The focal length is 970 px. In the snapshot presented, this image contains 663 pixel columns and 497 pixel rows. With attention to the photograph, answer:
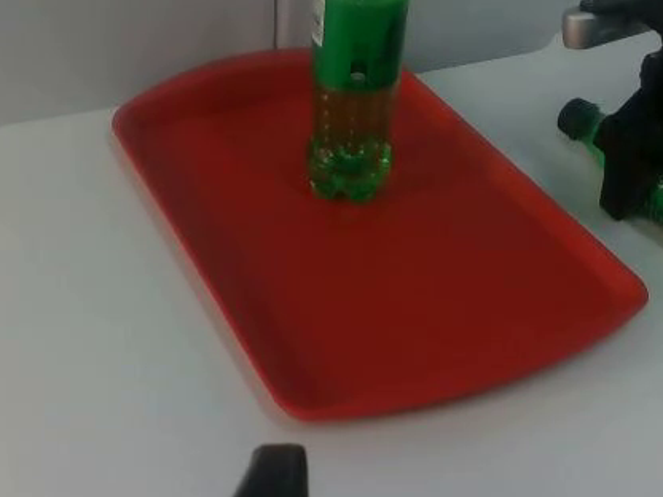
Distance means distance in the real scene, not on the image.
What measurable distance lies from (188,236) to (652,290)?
30.6cm

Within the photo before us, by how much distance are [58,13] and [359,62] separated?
9.44 inches

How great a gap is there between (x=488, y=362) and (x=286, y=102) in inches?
12.34

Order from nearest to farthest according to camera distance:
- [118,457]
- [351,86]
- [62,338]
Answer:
[118,457] → [62,338] → [351,86]

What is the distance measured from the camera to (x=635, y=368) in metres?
0.589

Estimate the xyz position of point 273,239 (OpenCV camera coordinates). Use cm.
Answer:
(-3.9, -0.6, 65.7)

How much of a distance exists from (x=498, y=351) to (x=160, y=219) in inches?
9.70

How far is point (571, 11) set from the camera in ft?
2.120

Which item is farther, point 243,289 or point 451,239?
point 451,239

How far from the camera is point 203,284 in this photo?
0.619m

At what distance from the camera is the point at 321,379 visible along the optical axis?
56.2 centimetres

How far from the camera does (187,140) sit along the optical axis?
74.2cm

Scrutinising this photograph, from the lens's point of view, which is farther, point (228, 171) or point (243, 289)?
point (228, 171)

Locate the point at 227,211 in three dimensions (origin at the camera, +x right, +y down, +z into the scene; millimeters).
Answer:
(-73, -26, 678)

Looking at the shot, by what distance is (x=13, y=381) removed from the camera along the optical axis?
549 millimetres

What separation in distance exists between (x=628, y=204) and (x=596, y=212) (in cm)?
2.9

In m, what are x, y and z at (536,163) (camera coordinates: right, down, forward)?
(0.156, -0.065, 0.752)

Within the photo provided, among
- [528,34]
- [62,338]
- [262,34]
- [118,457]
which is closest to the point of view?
[118,457]

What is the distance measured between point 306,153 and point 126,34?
0.568 feet

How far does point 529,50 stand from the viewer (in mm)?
908

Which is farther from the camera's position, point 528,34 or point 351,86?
point 528,34

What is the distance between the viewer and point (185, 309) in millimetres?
602

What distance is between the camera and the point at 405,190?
2.328ft
